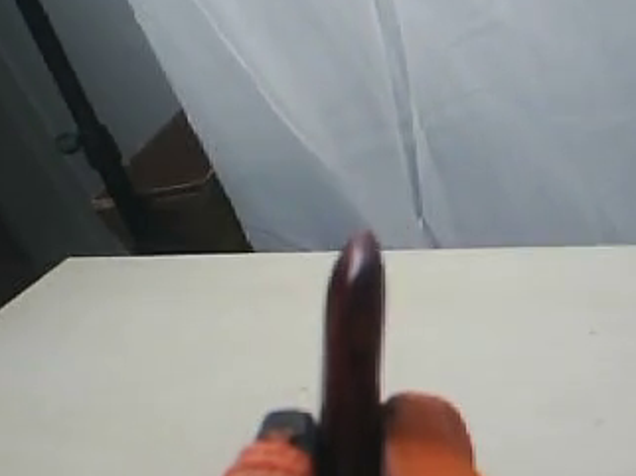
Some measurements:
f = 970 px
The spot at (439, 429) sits 10.7 centimetres from the camera.
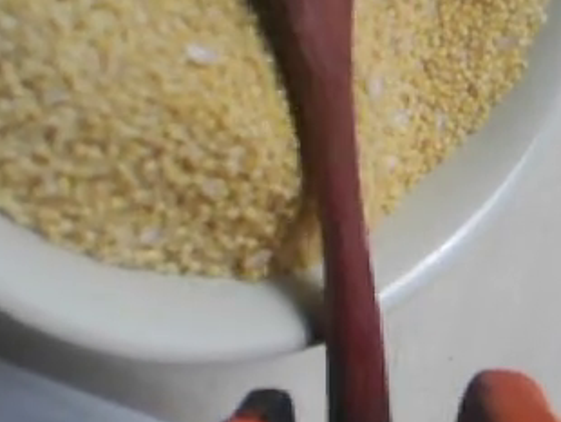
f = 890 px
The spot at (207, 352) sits 11.6 centimetres from the camera.
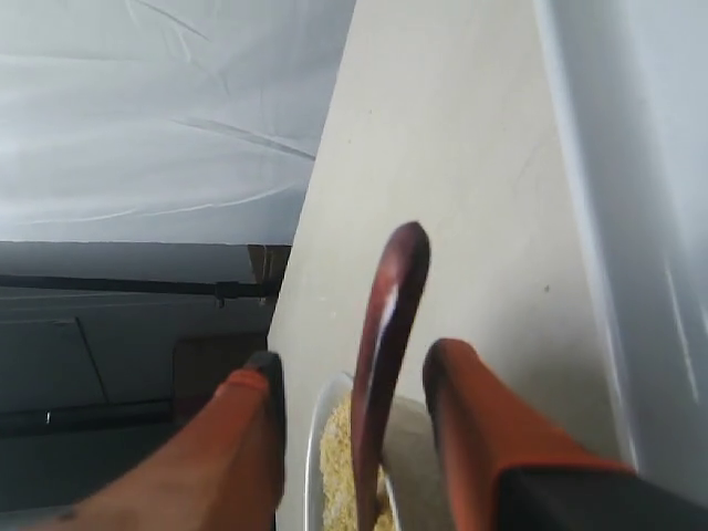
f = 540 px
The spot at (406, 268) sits 10.2 centimetres from the camera.
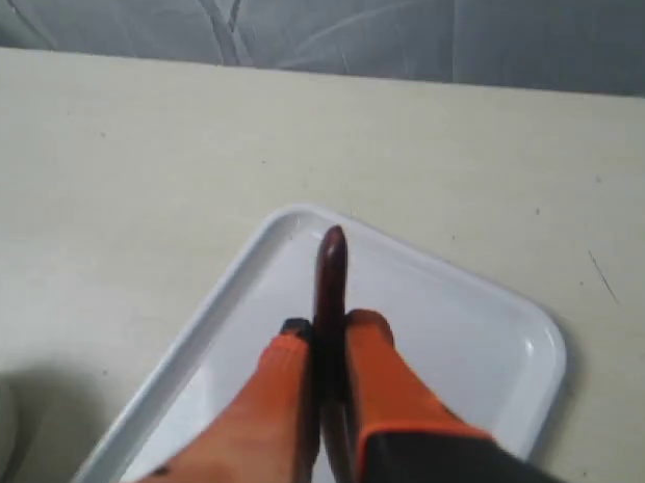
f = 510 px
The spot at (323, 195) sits 34.1 centimetres from the camera.
